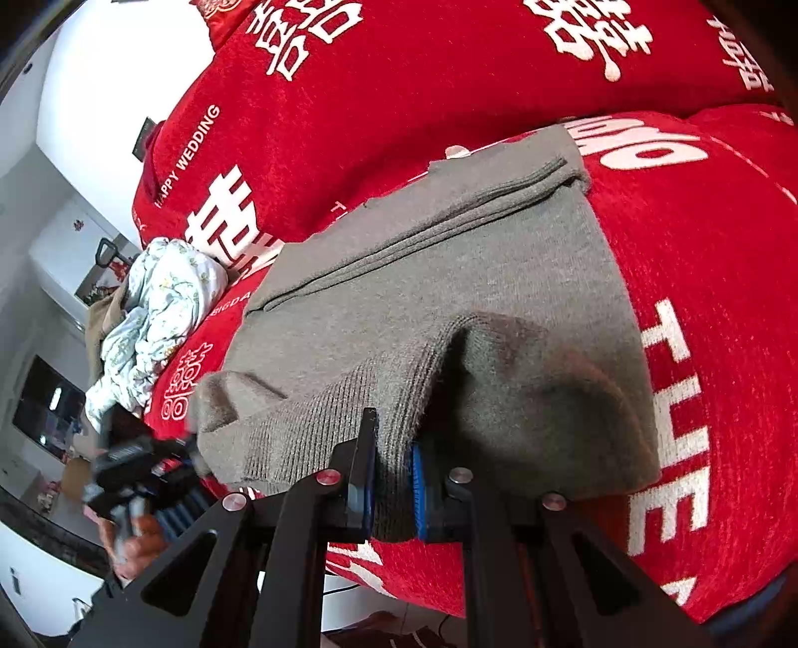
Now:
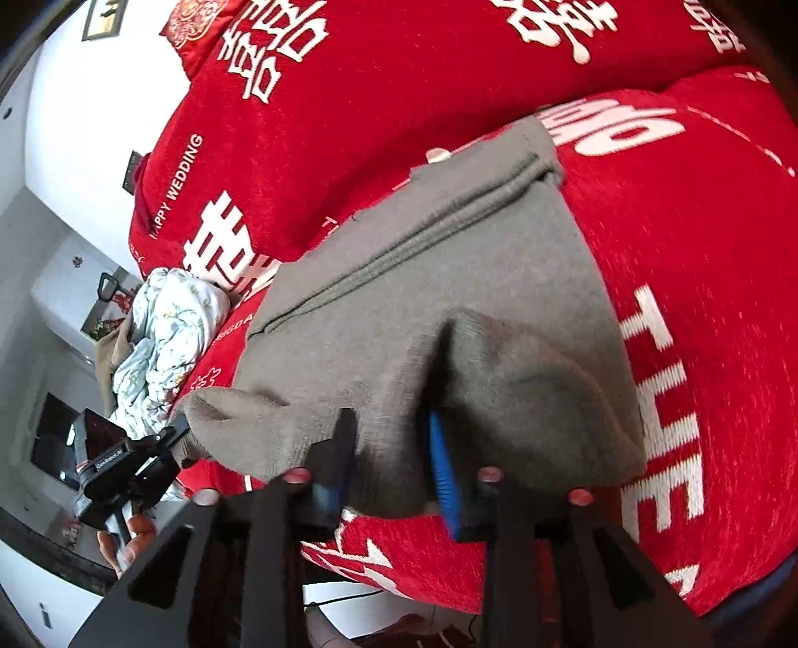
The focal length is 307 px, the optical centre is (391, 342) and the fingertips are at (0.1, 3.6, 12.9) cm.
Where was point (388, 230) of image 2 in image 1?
[404, 219]
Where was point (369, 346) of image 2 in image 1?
[377, 332]
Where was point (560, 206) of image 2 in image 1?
[586, 212]
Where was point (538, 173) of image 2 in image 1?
[566, 178]
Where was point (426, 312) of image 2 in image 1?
[441, 302]
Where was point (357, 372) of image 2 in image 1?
[363, 358]
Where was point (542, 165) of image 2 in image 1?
[570, 171]
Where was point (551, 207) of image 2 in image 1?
[577, 212]
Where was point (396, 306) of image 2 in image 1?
[410, 293]
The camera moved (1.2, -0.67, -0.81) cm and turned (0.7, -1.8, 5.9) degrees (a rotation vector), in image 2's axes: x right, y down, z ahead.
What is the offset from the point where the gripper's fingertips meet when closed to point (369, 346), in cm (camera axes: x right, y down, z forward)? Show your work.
In image 1: (377, 332)
Lens distortion: small
With the camera's turn undone = (377, 332) rotated by (-0.7, 1.8, -5.9) degrees = (386, 337)
Parallax in x = 386 − 369 = 17 px
Pixels from centre = 386 − 391 = -5 px
Depth = (focal length × move right − pixels from centre × move ahead) / parallax = (307 × 1.2 − (-5) × (-0.81)) / 17 = (368.4 − 4.05) / 17 = 364.35 / 17 = 21.4 cm
Right of the camera = (x − centre x) × depth / focal length = (369 − 391) × 21.4 / 307 = -1.5 cm
Down from the camera = (y − centre y) × depth / focal length = (346 − 342) × 21.4 / 307 = 0.3 cm
From the fingertips = (right, down, depth) − fingertips = (-1.5, 0.3, 21.4) − (0.1, 3.6, 12.9) = (-1.6, -3.3, 8.5) cm
Is that point where the fingertips would close? no
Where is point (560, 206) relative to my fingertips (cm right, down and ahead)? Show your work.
In image 1: (586, 212)
Lens distortion: too large to triangulate
Depth ≈ 14.8 cm
Right of the camera ≈ 10.0 cm
Down from the camera ≈ -8.0 cm
From the fingertips = (right, down, depth) − fingertips = (10.0, -8.0, 14.8) − (0.1, 3.6, 12.9) = (9.9, -11.6, 1.9) cm
Is that point where the fingertips would close? no
